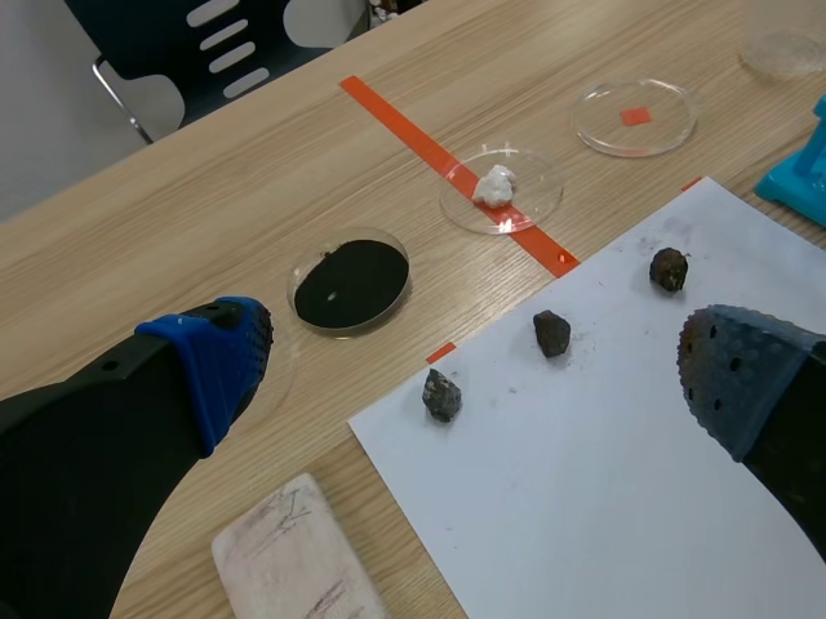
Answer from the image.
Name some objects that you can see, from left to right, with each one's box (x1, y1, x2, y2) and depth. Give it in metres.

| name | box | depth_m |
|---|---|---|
| black chair | [66, 0, 327, 144] | 1.008 |
| blue plastic object | [136, 297, 272, 457] | 0.097 |
| petri dish | [234, 315, 297, 426] | 0.324 |
| petri dish | [288, 228, 412, 339] | 0.355 |
| black powder | [294, 240, 409, 329] | 0.355 |
| white paper sheet | [351, 179, 826, 619] | 0.262 |
| dark rock | [422, 369, 462, 423] | 0.282 |
| petri dish | [439, 146, 563, 235] | 0.377 |
| white lump | [474, 165, 515, 208] | 0.367 |
| dark rock | [533, 311, 570, 359] | 0.291 |
| petri dish | [573, 79, 697, 157] | 0.400 |
| dark rock | [649, 248, 688, 293] | 0.300 |
| petri dish | [741, 31, 826, 77] | 0.414 |

